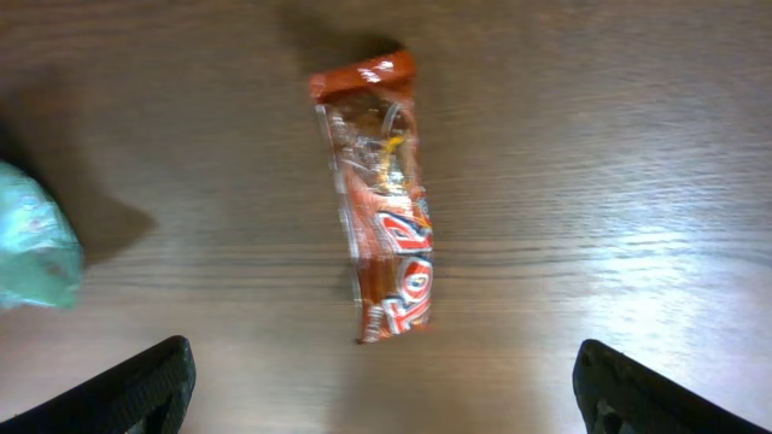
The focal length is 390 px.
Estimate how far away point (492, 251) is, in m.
0.230
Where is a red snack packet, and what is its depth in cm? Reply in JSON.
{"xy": [360, 92], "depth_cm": 17.2}
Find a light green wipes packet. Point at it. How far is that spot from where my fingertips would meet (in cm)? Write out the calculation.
Where the fingertips would meet: at (381, 359), depth ≈ 9.5 cm
Light green wipes packet: at (41, 252), depth ≈ 25.4 cm
Ahead = object depth - fingertip depth = 25.4 - 9.5 = 15.9 cm
Right of the fingertips ≈ -22.3 cm
Down from the fingertips ≈ -1.1 cm
Total distance = sqrt(ahead^2 + right^2 + down^2) = sqrt(15.9^2 + (-22.3)^2 + (-1.1)^2) = 27.4 cm
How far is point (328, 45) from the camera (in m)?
0.187
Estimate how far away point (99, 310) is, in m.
0.324
